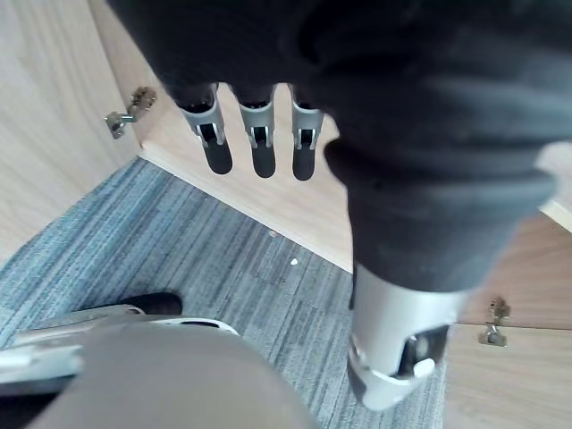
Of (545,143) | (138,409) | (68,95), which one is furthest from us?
(68,95)

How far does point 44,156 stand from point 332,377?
2.152ft

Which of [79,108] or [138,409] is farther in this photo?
[79,108]

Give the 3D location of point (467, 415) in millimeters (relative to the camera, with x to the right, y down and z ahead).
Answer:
(357, 397, 556)

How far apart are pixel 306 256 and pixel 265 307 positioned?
0.505 ft

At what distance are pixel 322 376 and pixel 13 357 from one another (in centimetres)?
59.7

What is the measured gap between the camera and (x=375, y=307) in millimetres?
63

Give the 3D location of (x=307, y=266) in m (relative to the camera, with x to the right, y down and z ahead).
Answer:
(0.032, 0.109, 0.662)

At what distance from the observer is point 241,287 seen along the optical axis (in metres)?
0.602

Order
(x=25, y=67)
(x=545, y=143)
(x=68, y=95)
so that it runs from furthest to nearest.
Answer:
(x=68, y=95) > (x=25, y=67) > (x=545, y=143)

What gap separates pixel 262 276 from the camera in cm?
62.3

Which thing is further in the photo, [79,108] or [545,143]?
[79,108]

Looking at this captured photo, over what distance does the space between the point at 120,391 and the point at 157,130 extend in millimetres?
571

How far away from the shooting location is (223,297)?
58.5 cm

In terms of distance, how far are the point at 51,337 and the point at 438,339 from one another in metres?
0.162

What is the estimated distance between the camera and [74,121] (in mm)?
375

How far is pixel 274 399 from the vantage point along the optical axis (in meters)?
0.101

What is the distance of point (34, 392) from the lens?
10.5cm

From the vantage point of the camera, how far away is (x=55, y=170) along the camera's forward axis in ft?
1.334

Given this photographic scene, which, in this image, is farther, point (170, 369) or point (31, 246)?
point (31, 246)

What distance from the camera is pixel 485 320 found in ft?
1.965

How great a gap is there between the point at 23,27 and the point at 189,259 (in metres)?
0.429

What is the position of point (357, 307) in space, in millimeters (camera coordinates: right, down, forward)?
(16, 22, 70)
